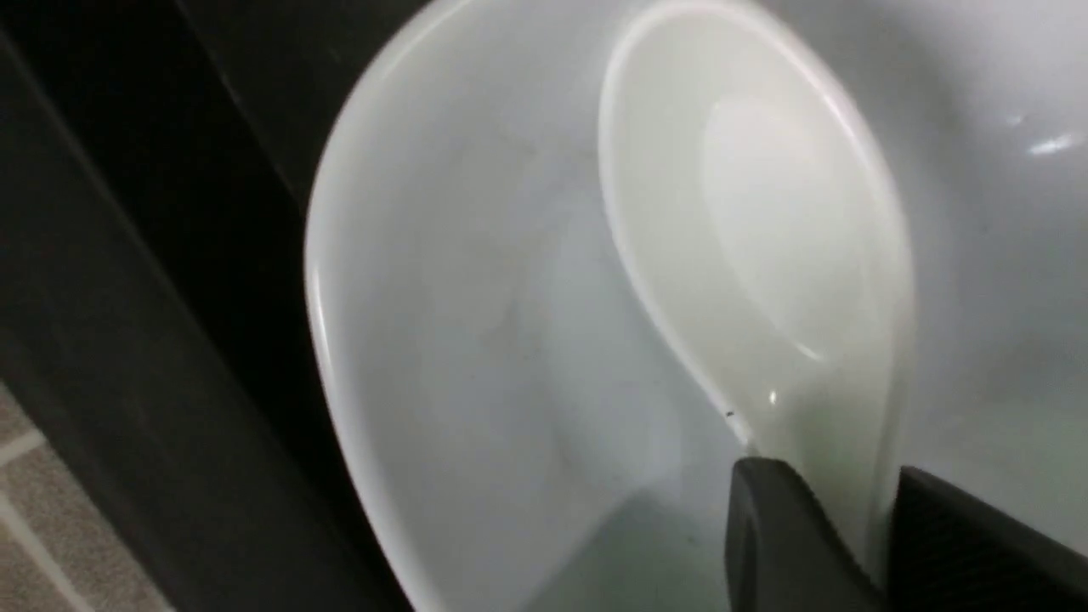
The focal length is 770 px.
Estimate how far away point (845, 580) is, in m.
0.074
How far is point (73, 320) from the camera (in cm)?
8.7
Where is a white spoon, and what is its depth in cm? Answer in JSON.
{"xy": [766, 237], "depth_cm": 13.1}
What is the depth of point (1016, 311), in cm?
13.7
